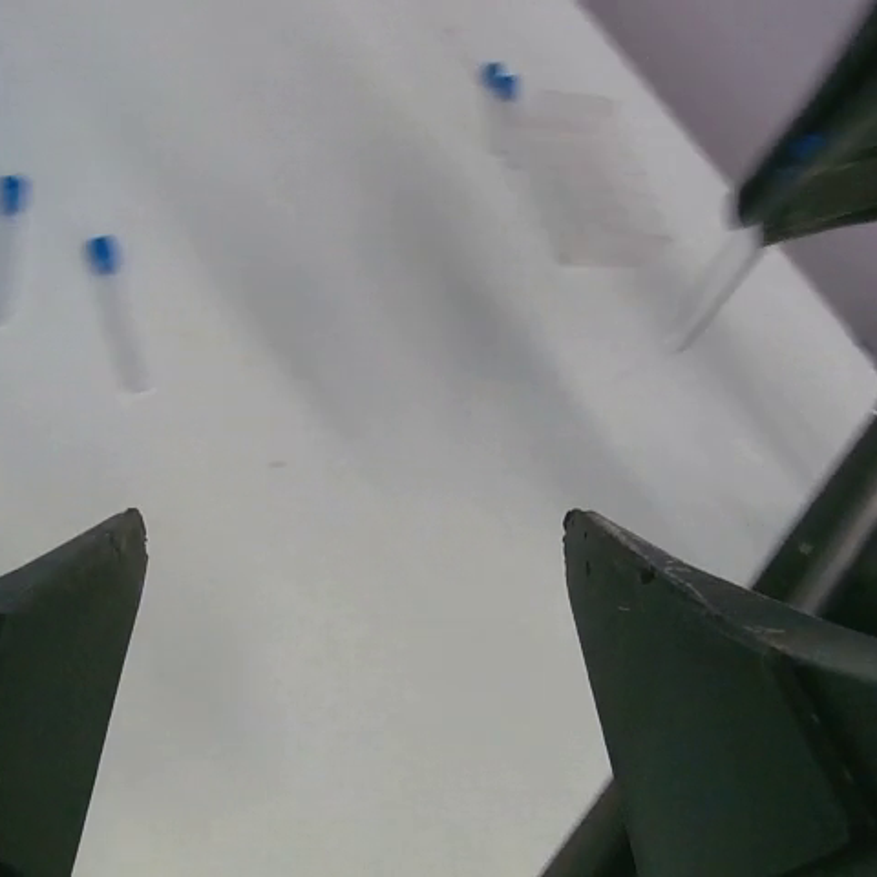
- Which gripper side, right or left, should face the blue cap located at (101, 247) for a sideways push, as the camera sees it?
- Left.
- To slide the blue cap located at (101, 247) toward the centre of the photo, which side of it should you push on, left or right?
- Left.
